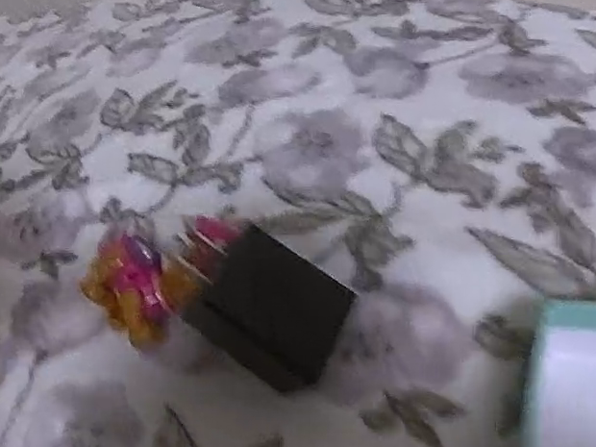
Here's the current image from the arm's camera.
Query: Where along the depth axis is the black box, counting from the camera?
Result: 19.9 centimetres
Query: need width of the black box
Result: 5.1 centimetres
